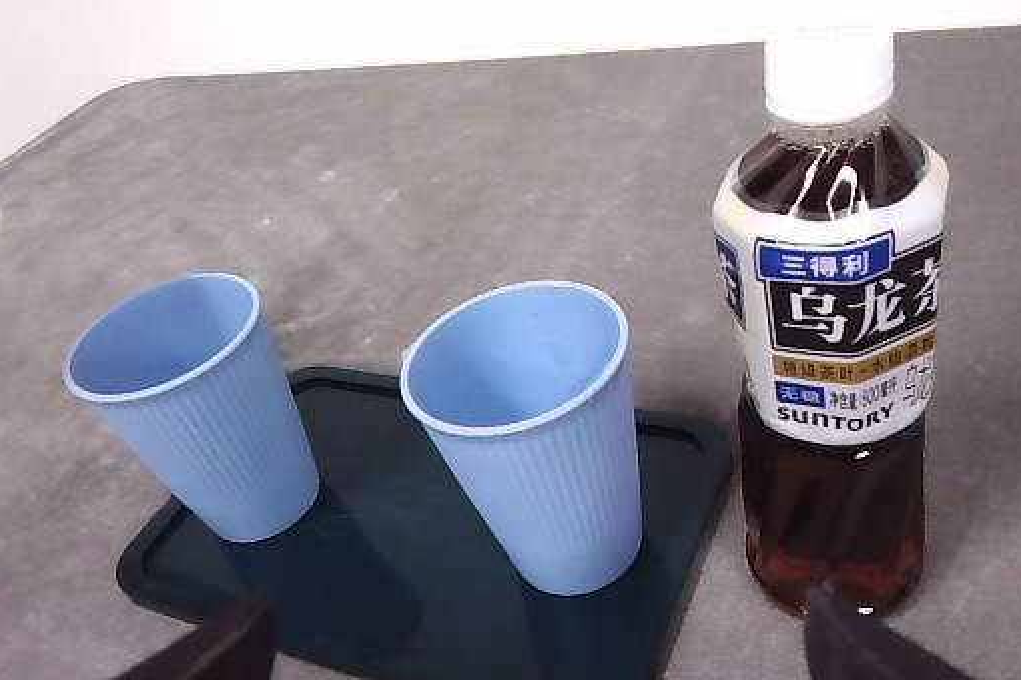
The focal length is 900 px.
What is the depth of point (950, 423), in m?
0.387
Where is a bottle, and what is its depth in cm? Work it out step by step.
Position in the image: (830, 210)
Endpoints: (734, 315), (935, 328)
Span in the image = √((935 − 734)² + (328 − 315)²) = 201 px
True span ≈ 5.3 cm
Depth = focal length × true span / span in the image = 900 × 5.3 / 201 = 23.7 cm
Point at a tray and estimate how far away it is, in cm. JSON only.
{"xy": [391, 589], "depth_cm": 38.8}
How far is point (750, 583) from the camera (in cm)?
35.3
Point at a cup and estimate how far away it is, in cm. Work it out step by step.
Position in the image: (160, 340)
Endpoints: (125, 302), (316, 492)
Span in the image = √((316 − 125)² + (492 − 302)²) = 269 px
True span ≈ 12.1 cm
Depth = focal length × true span / span in the image = 900 × 12.1 / 269 = 40.5 cm
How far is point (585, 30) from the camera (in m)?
0.750
